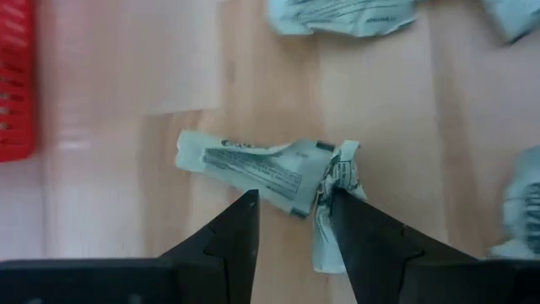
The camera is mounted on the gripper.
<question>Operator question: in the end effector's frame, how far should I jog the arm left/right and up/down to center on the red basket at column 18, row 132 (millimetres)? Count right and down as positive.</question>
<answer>(-130, -22)</answer>
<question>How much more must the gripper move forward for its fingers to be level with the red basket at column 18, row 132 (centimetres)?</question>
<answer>2.7</answer>
